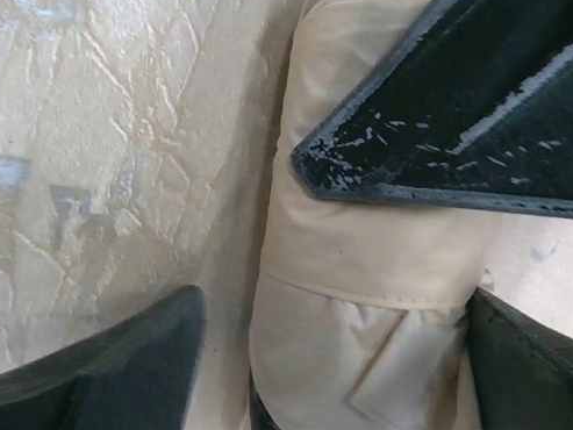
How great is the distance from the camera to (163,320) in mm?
116

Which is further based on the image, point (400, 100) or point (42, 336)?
point (42, 336)

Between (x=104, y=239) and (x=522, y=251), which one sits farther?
(x=522, y=251)

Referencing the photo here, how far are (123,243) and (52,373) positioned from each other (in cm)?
6.3

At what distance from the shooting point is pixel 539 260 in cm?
22.8

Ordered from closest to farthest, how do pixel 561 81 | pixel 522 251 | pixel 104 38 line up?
pixel 561 81
pixel 104 38
pixel 522 251

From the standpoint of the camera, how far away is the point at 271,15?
0.462ft

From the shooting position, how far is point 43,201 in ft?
0.438

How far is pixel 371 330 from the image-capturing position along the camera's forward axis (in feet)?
0.409

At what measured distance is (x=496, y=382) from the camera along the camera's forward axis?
107 mm

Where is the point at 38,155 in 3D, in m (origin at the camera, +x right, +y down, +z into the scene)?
(-0.060, -0.014, 0.129)

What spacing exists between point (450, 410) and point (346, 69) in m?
0.093

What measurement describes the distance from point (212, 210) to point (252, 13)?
0.185ft

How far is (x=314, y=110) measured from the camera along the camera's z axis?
12.7 cm

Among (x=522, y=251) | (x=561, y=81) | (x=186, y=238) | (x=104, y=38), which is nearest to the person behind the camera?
(x=561, y=81)

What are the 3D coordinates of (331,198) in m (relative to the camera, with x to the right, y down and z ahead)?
(0.011, -0.004, 0.123)

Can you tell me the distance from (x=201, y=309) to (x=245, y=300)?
0.077 ft

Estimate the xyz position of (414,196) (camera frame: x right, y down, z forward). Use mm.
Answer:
(28, -4, 109)

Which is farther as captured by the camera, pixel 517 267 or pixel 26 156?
pixel 517 267

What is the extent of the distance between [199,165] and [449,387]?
9.2cm

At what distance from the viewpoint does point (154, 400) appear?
109 millimetres

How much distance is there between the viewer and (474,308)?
0.127 metres
